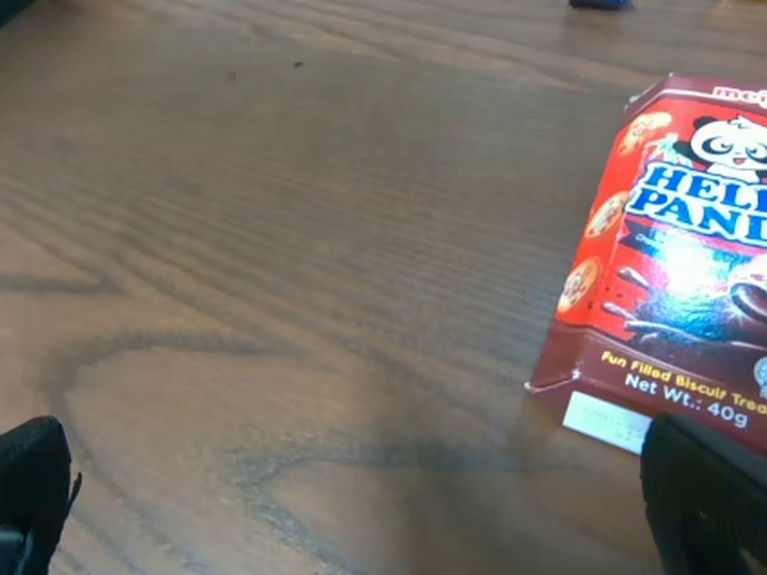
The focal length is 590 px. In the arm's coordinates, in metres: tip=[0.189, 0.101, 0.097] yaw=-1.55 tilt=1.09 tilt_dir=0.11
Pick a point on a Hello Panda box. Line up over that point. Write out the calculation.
Hello Panda box: pixel (697, 318)
Spot straight below the gripper: (406, 572)
Error right in the image ≈ 0.091 m
Error up in the image ≈ 0.056 m
Image right, in the arm's axes = (cos(yaw), sin(yaw)) = (cos(-1.55), sin(-1.55)) = (0.021, -1.000)
Image up, in the arm's axes = (-sin(yaw), cos(yaw)) = (1.000, 0.021)
Move = error right × image right + error up × image up = 0.091 × (0.021, -1.000) + 0.056 × (1.000, 0.021) = (0.058, -0.090) m
New position = tip + move = (0.189, 0.101) + (0.058, -0.090) = (0.247, 0.011) m
Distance to move = √(0.058² + (-0.090)²) = 0.107 m
Already lined up (within 0.02 m)? 0.107 ≥ 0.02, so no
